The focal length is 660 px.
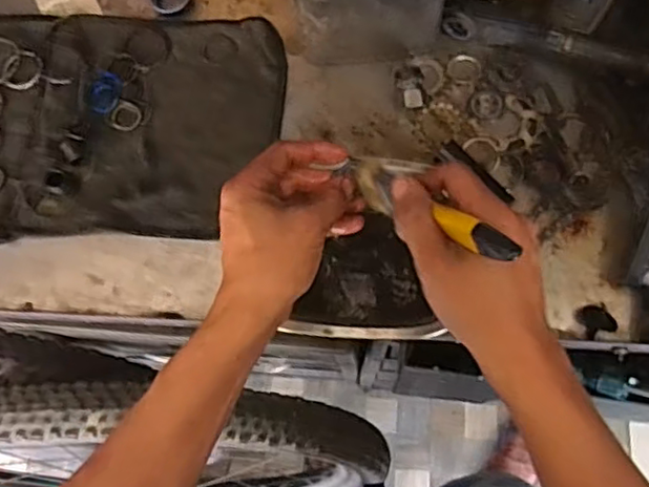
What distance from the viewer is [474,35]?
1.969 ft

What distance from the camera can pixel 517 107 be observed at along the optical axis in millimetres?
601

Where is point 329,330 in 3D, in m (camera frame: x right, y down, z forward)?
(0.005, 0.069, 0.548)

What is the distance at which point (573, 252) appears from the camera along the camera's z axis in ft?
1.88

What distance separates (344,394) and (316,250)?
3.157ft

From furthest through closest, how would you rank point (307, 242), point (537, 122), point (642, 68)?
point (537, 122)
point (642, 68)
point (307, 242)

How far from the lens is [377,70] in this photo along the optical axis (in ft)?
2.04

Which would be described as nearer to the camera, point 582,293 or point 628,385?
point 582,293

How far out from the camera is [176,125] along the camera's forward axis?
618mm

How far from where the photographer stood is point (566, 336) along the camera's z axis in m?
0.56

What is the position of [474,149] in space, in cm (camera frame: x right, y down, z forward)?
(13.8, -8.7, 59.3)

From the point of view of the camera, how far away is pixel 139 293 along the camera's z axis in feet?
1.93

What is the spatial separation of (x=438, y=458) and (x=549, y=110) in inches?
35.95

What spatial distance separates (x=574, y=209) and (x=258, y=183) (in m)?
0.30

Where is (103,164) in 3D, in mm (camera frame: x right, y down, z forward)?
(-199, -73, 610)

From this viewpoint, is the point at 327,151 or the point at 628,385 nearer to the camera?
the point at 327,151

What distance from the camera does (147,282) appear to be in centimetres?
58.9

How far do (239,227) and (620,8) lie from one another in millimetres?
432

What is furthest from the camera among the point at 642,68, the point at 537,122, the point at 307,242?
the point at 537,122

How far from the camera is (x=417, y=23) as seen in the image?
0.55m

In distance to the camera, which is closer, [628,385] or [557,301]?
[557,301]

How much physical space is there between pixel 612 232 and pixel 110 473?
43.7 centimetres

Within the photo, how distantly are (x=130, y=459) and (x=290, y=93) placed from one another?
353 mm
